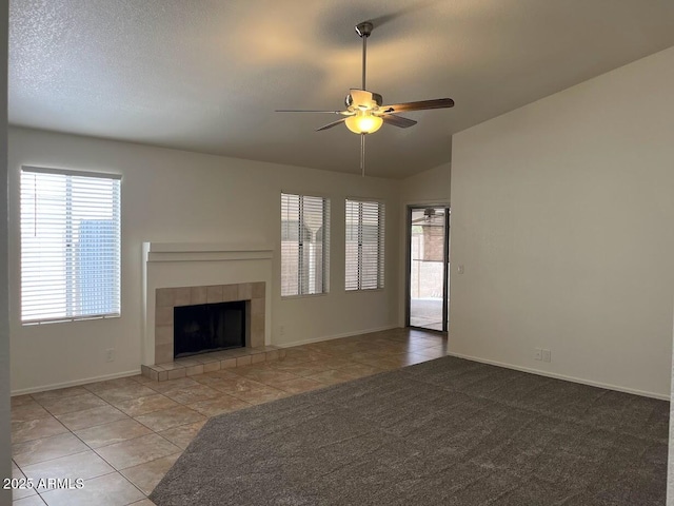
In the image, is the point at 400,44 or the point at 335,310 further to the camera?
the point at 335,310

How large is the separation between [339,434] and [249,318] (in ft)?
9.35

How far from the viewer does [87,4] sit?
8.95ft

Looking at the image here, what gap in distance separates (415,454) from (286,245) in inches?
153

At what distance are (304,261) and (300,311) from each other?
70 centimetres

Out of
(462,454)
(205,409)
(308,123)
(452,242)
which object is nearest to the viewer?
(462,454)

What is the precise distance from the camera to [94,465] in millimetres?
3123

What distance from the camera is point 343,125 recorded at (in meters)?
5.23

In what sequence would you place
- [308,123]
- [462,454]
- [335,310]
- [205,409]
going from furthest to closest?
[335,310]
[308,123]
[205,409]
[462,454]

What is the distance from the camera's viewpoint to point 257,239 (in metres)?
6.23

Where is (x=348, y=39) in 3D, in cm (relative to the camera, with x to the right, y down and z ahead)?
(8, -152, 345)

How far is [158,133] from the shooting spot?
16.0ft

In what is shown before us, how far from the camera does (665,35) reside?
4.06 meters

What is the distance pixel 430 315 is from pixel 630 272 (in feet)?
12.3

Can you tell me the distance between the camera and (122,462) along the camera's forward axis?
3.17 m

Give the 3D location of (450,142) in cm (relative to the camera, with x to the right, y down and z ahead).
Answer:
(147, -143, 630)

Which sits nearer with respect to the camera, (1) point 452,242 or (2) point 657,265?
(2) point 657,265

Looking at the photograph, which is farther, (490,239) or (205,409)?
(490,239)

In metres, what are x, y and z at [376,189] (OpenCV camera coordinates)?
(0.63, -1.02, 7.75)

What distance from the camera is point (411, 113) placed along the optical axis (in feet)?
16.8

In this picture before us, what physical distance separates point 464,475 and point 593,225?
3044mm

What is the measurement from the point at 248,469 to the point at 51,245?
3.05 m

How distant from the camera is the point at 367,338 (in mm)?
7242
